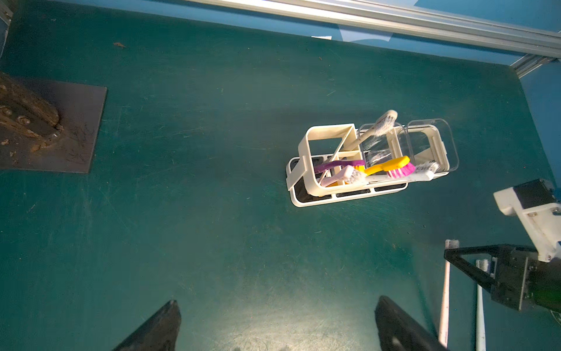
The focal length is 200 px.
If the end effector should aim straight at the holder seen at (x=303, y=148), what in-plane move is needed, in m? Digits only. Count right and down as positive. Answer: [0.036, -0.018]
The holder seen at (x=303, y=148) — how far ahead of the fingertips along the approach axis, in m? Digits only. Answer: 0.189
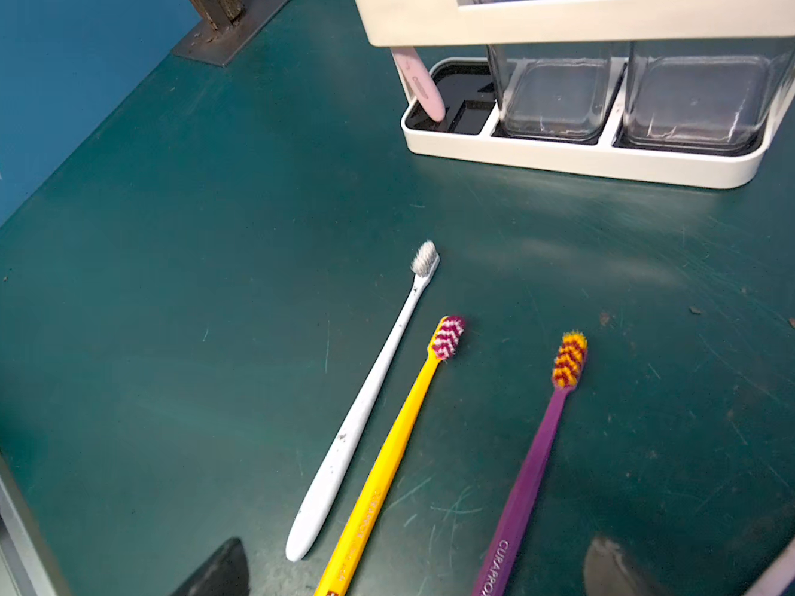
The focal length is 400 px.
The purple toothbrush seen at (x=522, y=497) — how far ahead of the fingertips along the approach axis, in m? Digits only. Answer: 0.074
